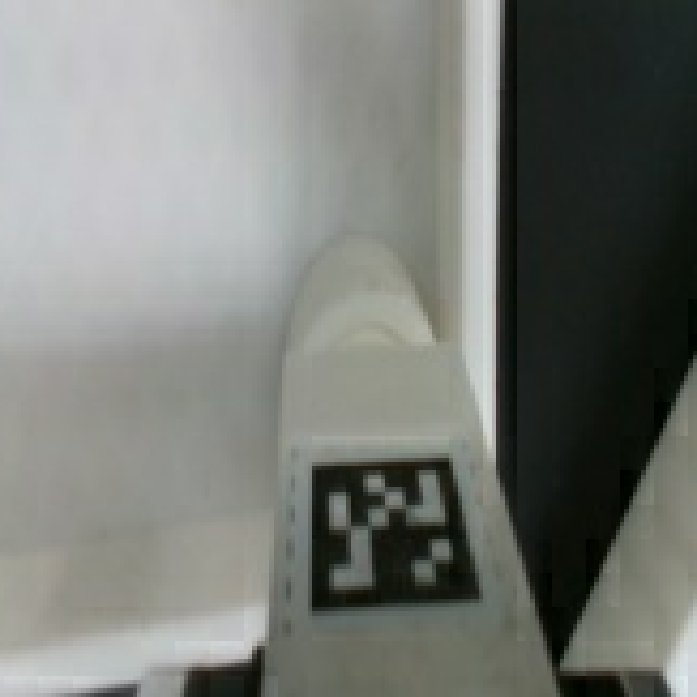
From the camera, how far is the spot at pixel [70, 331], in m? Roughly 0.154 m.
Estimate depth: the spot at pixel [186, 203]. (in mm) Roughly 151 mm.
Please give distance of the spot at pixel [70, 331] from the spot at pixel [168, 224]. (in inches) Roughly 1.1 in.
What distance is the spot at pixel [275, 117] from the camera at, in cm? Roughly 14.9 cm.
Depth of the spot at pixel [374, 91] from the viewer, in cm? Roughly 15.0 cm.
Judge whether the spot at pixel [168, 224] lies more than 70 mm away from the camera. Yep.
